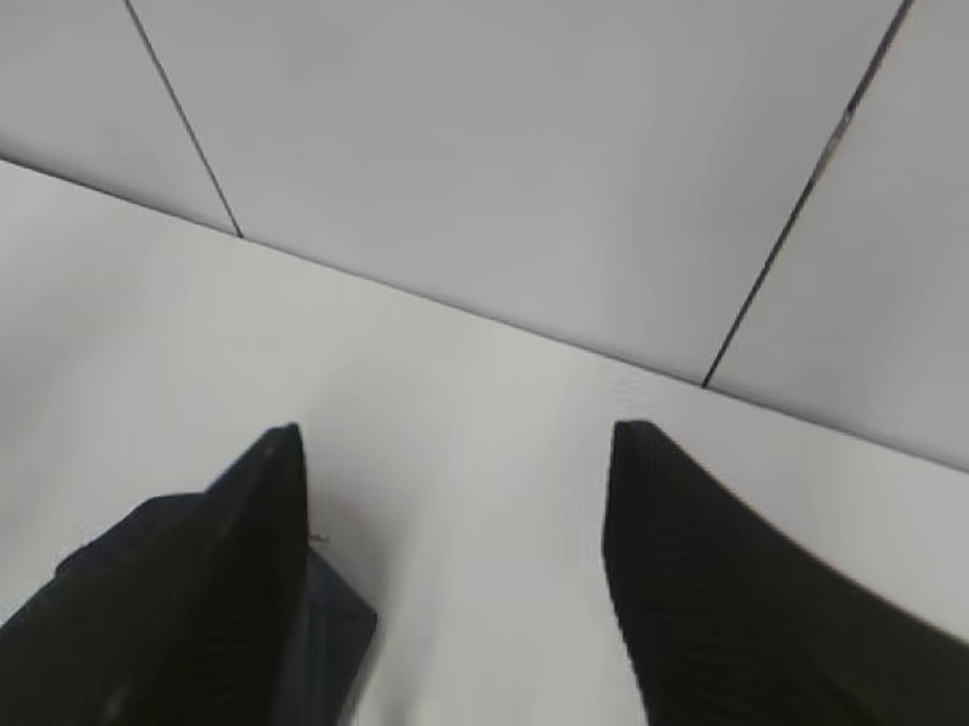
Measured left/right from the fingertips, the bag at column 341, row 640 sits 6.6 cm left.
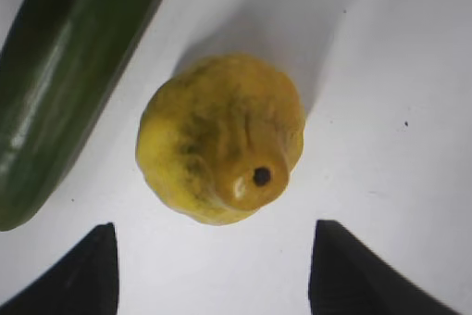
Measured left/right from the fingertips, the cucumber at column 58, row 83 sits 6.5 cm left.
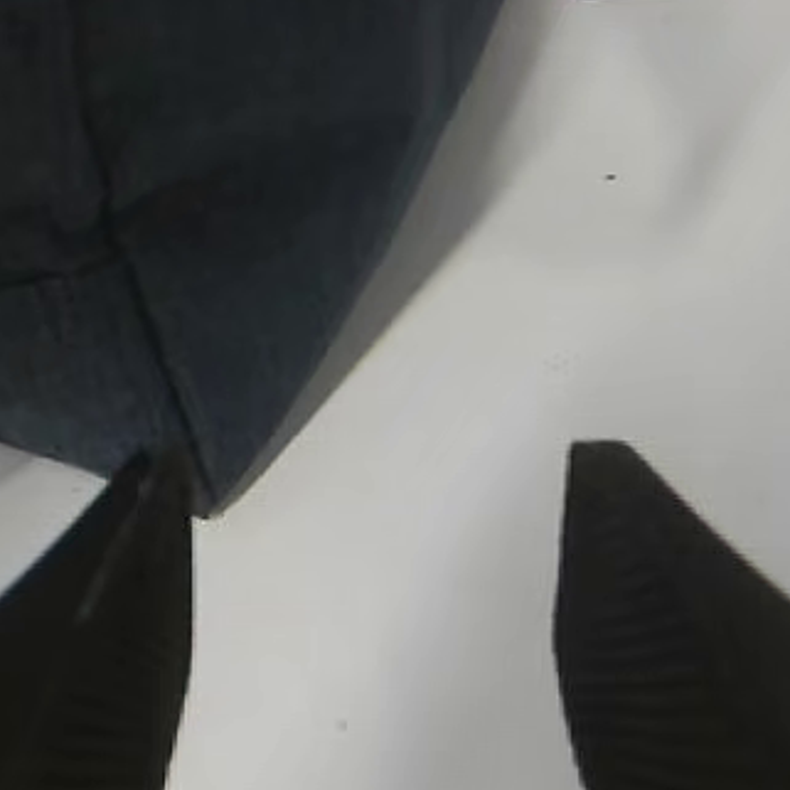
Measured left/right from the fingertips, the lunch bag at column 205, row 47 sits 2.5 cm left.
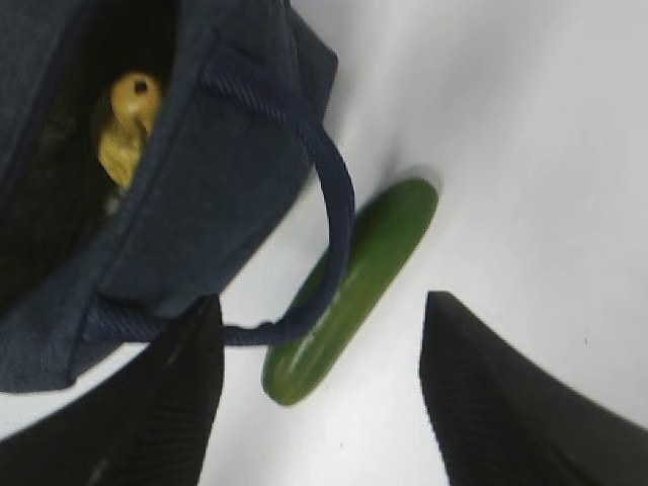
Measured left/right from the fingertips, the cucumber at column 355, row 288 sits 2.5 cm right.
